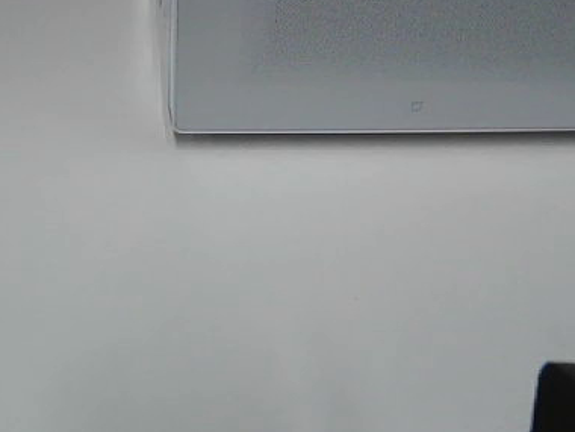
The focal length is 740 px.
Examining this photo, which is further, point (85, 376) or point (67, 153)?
point (67, 153)

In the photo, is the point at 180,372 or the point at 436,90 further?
the point at 436,90

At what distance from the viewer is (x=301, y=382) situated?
40.7 centimetres

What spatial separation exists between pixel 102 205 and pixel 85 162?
4.2cm

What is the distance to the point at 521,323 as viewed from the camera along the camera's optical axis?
17.82 inches

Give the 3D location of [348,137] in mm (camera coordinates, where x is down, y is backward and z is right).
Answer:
(-58, -551, 45)

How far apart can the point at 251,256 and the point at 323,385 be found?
0.317 ft

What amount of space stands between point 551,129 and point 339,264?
0.206m

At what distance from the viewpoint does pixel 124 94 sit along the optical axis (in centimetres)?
55.8

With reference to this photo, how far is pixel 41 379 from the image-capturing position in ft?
1.276

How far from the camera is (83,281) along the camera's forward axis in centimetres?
43.6

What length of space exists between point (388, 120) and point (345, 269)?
0.410 feet

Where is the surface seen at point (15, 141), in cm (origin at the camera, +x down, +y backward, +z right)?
(-5.2, -51.1, -18.9)

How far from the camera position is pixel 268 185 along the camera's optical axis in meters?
0.508

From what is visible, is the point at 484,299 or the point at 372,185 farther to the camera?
the point at 372,185

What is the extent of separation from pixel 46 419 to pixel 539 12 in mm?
378

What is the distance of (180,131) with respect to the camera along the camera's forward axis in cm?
50.6

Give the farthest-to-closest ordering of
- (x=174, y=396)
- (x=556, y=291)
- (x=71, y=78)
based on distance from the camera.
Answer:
(x=71, y=78) → (x=556, y=291) → (x=174, y=396)

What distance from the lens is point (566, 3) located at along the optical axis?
1.581 ft

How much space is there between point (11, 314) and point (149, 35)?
289 millimetres

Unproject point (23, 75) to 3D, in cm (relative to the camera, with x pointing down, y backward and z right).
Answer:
(-10.7, -56.1, -20.1)

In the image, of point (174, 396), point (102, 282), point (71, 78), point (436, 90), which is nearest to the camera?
point (174, 396)

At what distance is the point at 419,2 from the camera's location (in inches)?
18.28
